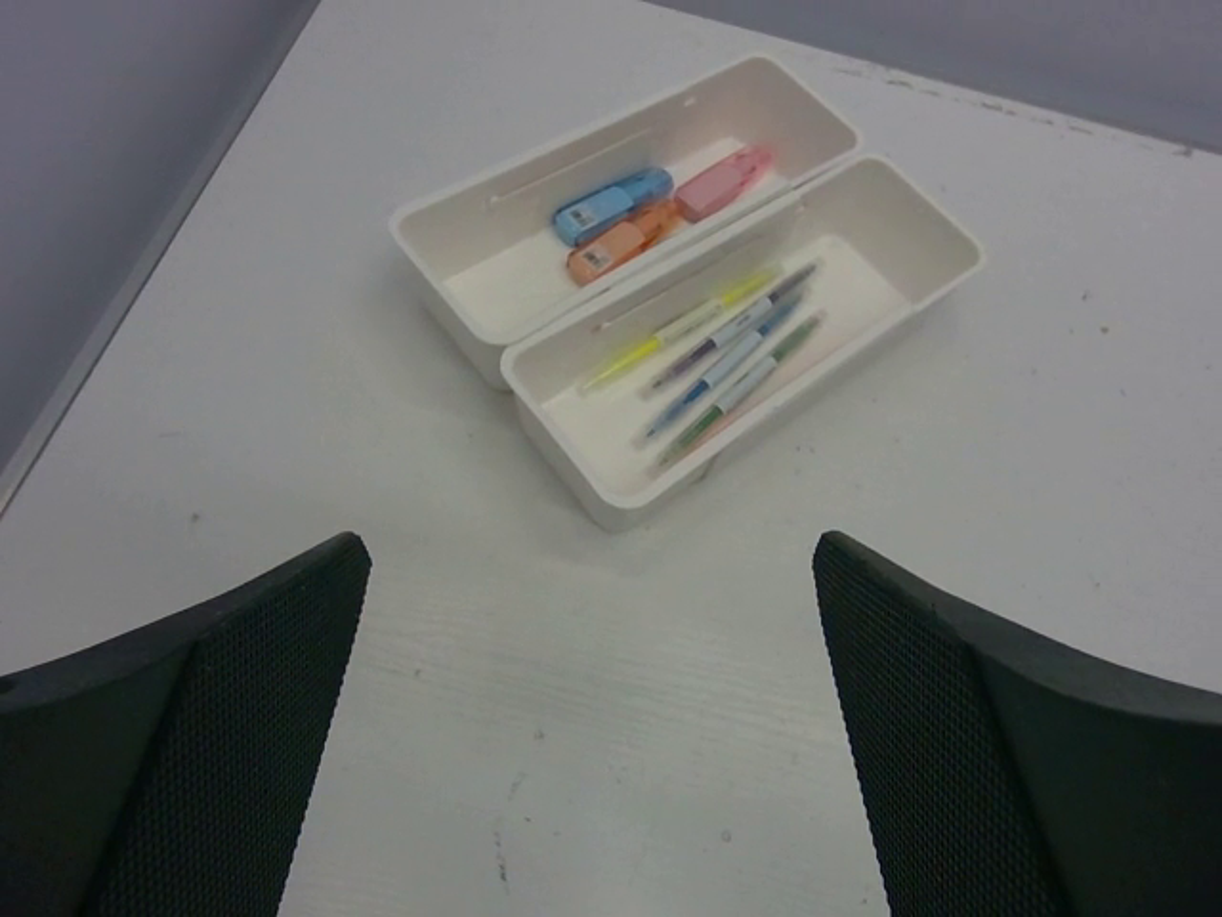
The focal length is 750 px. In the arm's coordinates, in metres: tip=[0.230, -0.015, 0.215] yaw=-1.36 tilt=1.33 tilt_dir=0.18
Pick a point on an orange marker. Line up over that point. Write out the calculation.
Orange marker: pixel (615, 247)
Going straight down, the gripper lands at: (543, 738)
Offset right in the picture ≈ 0.029 m
Offset up in the picture ≈ 0.267 m
Picture right, in the arm's axes = (cos(yaw), sin(yaw)) = (cos(-1.36), sin(-1.36)) = (0.209, -0.978)
Picture up, in the arm's axes = (-sin(yaw), cos(yaw)) = (0.978, 0.209)
Move = offset right · picture right + offset up · picture up = 0.029 · (0.209, -0.978) + 0.267 · (0.978, 0.209) = (0.267, 0.027) m
Goal = tip + move = (0.230, -0.015) + (0.267, 0.027) = (0.497, 0.012) m
Length of the move = √(0.267² + 0.027²) = 0.268 m
Lined up already (within 0.02 m)? 0.268 ≥ 0.02, so no
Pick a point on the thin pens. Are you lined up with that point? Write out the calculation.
Thin pens: pixel (730, 356)
Going straight down, the gripper lands at: (543, 738)
Offset right in the picture ≈ 0.095 m
Offset up in the picture ≈ 0.202 m
Picture right, in the arm's axes = (cos(yaw), sin(yaw)) = (cos(-1.36), sin(-1.36)) = (0.209, -0.978)
Picture up, in the arm's axes = (-sin(yaw), cos(yaw)) = (0.978, 0.209)
Move = offset right · picture right + offset up · picture up = 0.095 · (0.209, -0.978) + 0.202 · (0.978, 0.209) = (0.217, -0.051) m
Goal = tip + move = (0.230, -0.015) + (0.217, -0.051) = (0.447, -0.066) m
Length of the move = √(0.217² + (-0.051)²) = 0.223 m
Lined up (within 0.02 m)? 0.223 ≥ 0.02, so no
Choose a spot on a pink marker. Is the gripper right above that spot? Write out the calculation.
Pink marker: pixel (724, 182)
Going straight down, the gripper lands at: (543, 738)
Offset right in the picture ≈ 0.099 m
Offset up in the picture ≈ 0.330 m
Picture right, in the arm's axes = (cos(yaw), sin(yaw)) = (cos(-1.36), sin(-1.36)) = (0.209, -0.978)
Picture up, in the arm's axes = (-sin(yaw), cos(yaw)) = (0.978, 0.209)
Move = offset right · picture right + offset up · picture up = 0.099 · (0.209, -0.978) + 0.330 · (0.978, 0.209) = (0.343, -0.028) m
Goal = tip + move = (0.230, -0.015) + (0.343, -0.028) = (0.573, -0.043) m
Length of the move = √(0.343² + (-0.028)²) = 0.344 m
Lined up (within 0.02 m)? 0.344 ≥ 0.02, so no
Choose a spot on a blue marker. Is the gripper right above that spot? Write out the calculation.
Blue marker: pixel (611, 203)
Going straight down, the gripper lands at: (543, 738)
Offset right in the picture ≈ 0.027 m
Offset up in the picture ≈ 0.300 m
Picture right, in the arm's axes = (cos(yaw), sin(yaw)) = (cos(-1.36), sin(-1.36)) = (0.209, -0.978)
Picture up, in the arm's axes = (-sin(yaw), cos(yaw)) = (0.978, 0.209)
Move = offset right · picture right + offset up · picture up = 0.027 · (0.209, -0.978) + 0.300 · (0.978, 0.209) = (0.299, 0.036) m
Goal = tip + move = (0.230, -0.015) + (0.299, 0.036) = (0.529, 0.021) m
Length of the move = √(0.299² + 0.036²) = 0.301 m
Lined up (within 0.02 m)? 0.301 ≥ 0.02, so no
